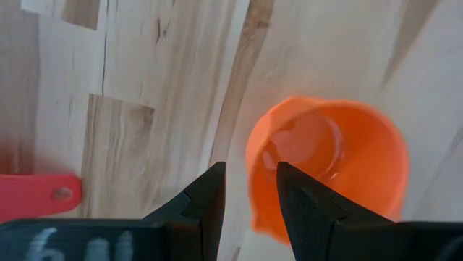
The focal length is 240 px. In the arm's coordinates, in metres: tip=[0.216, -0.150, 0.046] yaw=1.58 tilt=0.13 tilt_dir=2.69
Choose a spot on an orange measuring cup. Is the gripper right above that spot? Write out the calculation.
Orange measuring cup: pixel (325, 170)
Spot straight below the gripper: (242, 138)
Offset right in the image ≈ 0.062 m
Offset up in the image ≈ -0.025 m
Image right, in the arm's axes = (cos(yaw), sin(yaw)) = (cos(1.58), sin(1.58)) = (-0.009, 1.000)
Image up, in the arm's axes = (-sin(yaw), cos(yaw)) = (-1.000, -0.009)
Move = offset right × image right + offset up × image up = 0.062 × (-0.009, 1.000) + (-0.025) × (-1.000, -0.009) = (0.024, 0.062) m
New position = tip + move = (0.216, -0.150) + (0.024, 0.062) = (0.240, -0.088) m
Length of the move = √(0.024² + 0.062²) = 0.066 m
Lined up (within 0.02 m)? 0.066 ≥ 0.02, so no
